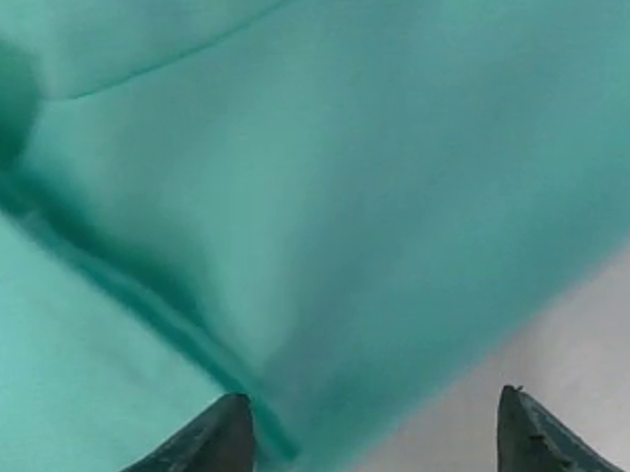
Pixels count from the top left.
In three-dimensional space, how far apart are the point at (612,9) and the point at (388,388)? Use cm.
8.8 centimeters
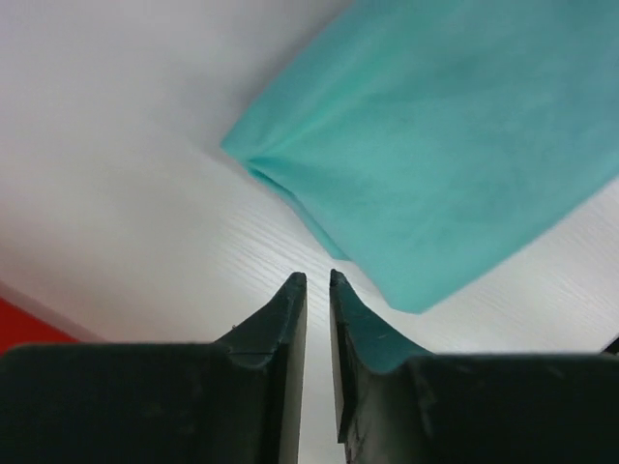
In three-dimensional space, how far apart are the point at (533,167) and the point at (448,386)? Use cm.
29.0 centimeters
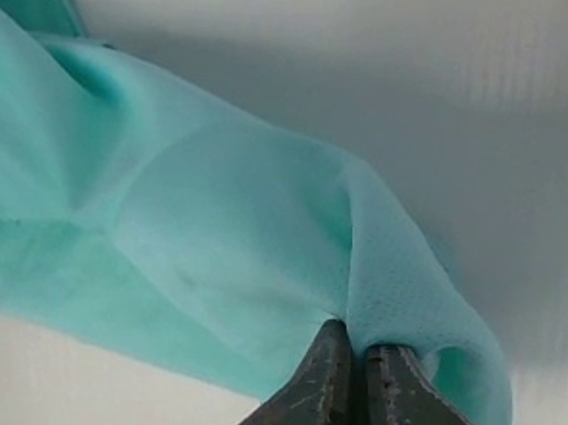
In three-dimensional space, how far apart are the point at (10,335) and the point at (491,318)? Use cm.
23.1 centimeters
